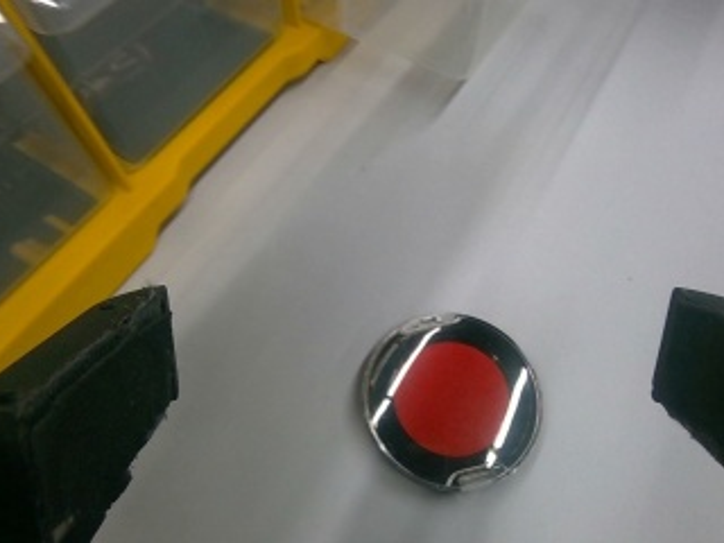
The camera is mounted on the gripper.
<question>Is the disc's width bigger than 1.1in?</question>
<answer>yes</answer>
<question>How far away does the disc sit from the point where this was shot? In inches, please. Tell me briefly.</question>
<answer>In camera coordinates, the disc has a depth of 6.9in.</answer>
